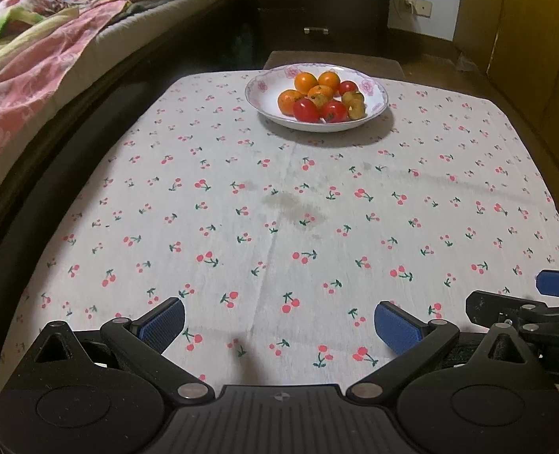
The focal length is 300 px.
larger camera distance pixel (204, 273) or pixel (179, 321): pixel (204, 273)
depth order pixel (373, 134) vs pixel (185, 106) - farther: pixel (185, 106)
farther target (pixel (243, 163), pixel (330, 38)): pixel (330, 38)
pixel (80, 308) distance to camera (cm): 20.8
